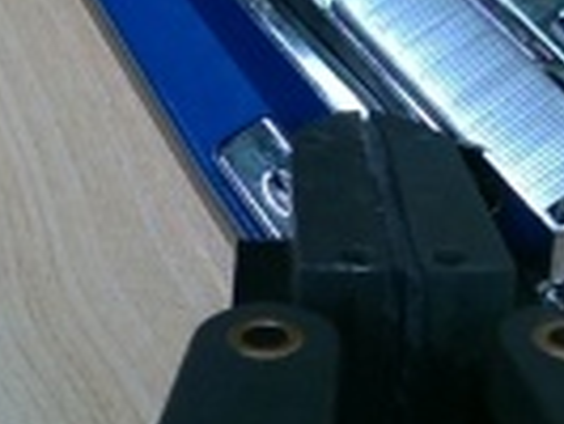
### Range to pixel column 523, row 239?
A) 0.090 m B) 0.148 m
A

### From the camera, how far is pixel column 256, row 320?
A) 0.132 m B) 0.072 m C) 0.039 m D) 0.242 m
B

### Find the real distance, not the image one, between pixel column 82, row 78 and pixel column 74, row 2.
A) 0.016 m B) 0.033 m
A

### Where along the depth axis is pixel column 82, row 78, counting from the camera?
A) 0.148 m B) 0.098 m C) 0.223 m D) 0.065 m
A

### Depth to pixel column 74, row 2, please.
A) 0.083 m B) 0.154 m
B

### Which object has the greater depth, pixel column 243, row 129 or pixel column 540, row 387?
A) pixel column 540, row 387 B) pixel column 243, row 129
B

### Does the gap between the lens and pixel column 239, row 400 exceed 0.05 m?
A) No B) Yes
B

